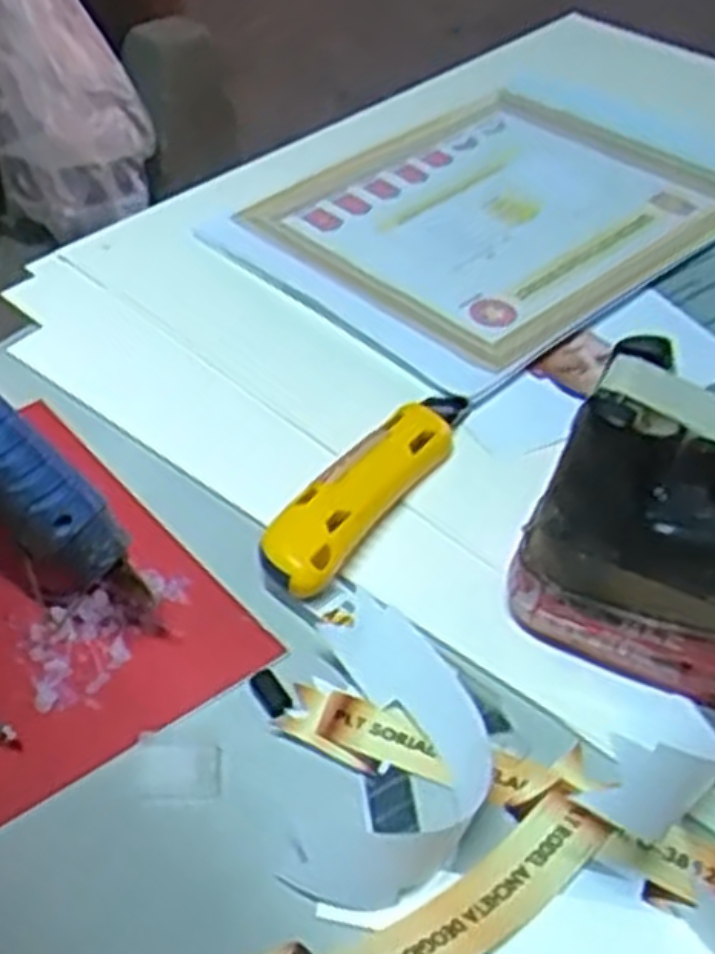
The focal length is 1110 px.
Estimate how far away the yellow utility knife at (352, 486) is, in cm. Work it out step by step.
Edges: (277, 582), (461, 398)
True size across the view ≈ 11.4 cm
Size in pixels = √((461 - 277)² + (582 - 398)²) = 260 px
Depth = focal length × true size / size in pixels = 1110 × 11.4 / 260 = 48.7 cm
